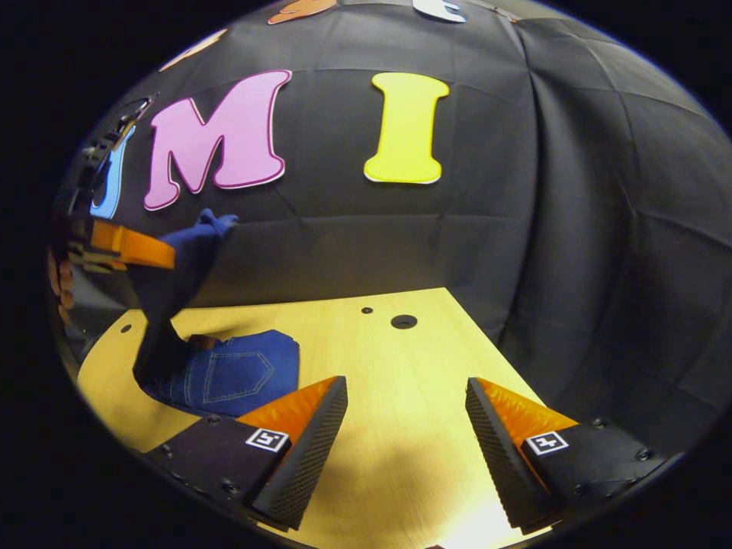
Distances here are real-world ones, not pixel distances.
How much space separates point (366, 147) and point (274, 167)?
0.598 feet

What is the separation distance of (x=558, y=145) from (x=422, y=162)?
0.396 m

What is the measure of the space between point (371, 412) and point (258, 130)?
57.6 centimetres

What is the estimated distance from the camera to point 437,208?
0.499 m

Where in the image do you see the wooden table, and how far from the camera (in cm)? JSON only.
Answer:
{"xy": [390, 358], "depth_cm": 38.6}

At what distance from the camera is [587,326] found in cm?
42.1

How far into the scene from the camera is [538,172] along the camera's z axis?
479 mm

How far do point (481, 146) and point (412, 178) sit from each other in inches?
7.80

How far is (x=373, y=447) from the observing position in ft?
0.727

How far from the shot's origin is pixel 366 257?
21.27 inches

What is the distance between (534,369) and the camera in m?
0.573

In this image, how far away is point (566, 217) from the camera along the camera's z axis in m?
0.442

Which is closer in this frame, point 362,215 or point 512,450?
point 512,450

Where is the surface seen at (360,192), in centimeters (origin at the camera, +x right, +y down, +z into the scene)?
(-1.6, -18.4, 46.2)

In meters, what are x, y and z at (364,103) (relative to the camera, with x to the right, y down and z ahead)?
(-0.023, -0.384, 0.372)

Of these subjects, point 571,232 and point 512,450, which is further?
point 571,232

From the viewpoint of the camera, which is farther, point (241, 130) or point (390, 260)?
point (390, 260)

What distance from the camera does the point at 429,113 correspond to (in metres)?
0.394
